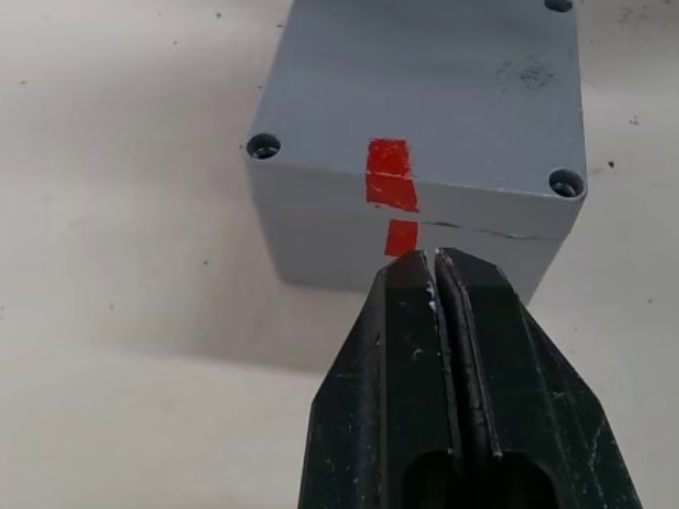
> am i right that the point at (104, 290) is further from camera than the lid at pixel (435, 78)
yes
> Which is farther from the spot the photo was taken from, the point at (87, 101) or the point at (237, 376)?
the point at (87, 101)
> Checking: how far is the lid at pixel (435, 78) from the point at (313, 228)?
around 1.8 in
> Could you figure out which of the point at (313, 228) and the point at (204, 327) is farther away?
the point at (204, 327)
> Guess how far the point at (96, 105) is from the lens.
around 8.4 in
